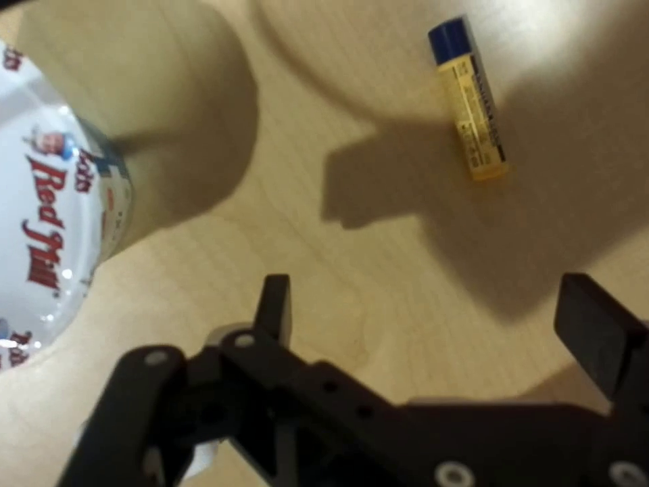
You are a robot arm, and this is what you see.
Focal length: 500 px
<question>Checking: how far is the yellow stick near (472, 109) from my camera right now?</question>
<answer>20.8 cm</answer>
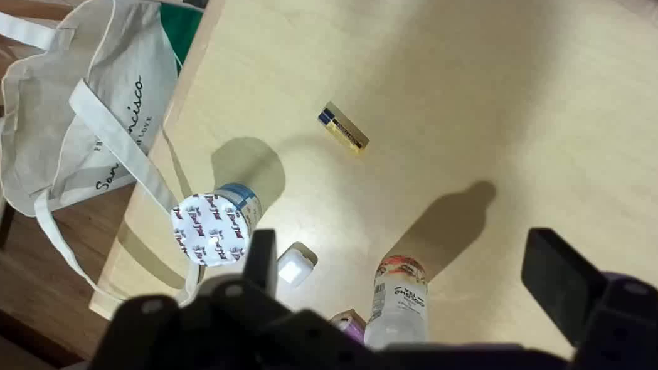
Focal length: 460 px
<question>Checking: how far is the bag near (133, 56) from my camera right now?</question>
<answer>61.6 cm</answer>
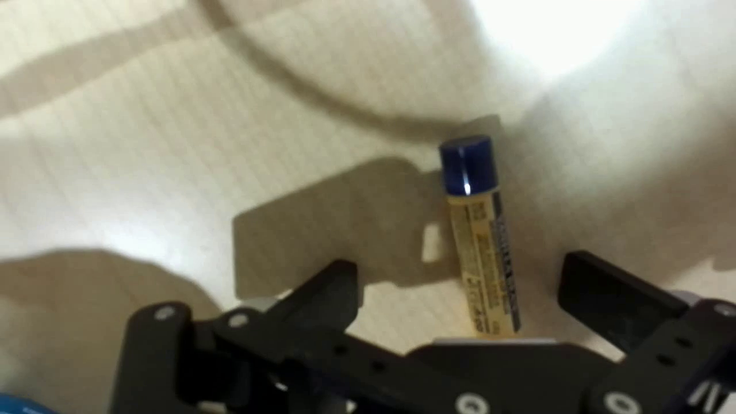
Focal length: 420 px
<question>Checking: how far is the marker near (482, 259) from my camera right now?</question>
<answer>12.7 cm</answer>
